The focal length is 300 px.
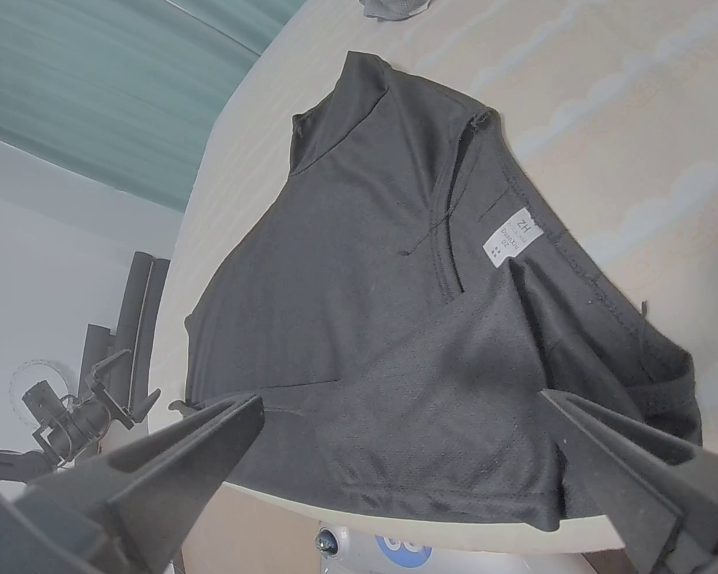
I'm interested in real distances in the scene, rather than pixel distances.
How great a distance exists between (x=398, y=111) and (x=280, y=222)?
18.9cm

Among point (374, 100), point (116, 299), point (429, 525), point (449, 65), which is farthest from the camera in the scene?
point (116, 299)

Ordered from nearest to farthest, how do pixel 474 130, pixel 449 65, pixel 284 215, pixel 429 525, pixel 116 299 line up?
pixel 429 525 → pixel 474 130 → pixel 449 65 → pixel 284 215 → pixel 116 299

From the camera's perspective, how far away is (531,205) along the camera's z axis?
5.42 inches

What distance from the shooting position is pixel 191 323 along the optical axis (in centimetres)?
55.4

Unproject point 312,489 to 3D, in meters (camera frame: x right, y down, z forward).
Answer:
(-0.039, 0.161, 0.219)

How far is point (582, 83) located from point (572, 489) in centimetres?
21.1

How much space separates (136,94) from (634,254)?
2.31 meters

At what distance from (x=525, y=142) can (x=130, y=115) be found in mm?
2356

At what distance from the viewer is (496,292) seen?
0.461 ft

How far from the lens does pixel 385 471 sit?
173 mm

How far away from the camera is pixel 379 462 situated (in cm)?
17.8

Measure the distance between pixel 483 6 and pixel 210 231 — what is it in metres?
0.64

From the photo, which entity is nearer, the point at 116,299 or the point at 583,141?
the point at 583,141

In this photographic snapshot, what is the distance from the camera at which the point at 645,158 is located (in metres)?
0.10

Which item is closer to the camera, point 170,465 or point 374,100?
point 170,465

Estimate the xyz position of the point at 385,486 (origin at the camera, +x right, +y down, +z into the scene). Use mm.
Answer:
(14, 125, 171)

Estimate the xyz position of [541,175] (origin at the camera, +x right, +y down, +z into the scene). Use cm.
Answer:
(9.9, -5.9, 13.8)

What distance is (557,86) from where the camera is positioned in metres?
0.13

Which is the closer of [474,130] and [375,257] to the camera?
[474,130]

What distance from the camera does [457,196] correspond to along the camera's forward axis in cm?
17.5

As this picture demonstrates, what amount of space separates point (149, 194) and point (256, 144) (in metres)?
2.39

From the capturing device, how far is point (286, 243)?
32.2 centimetres
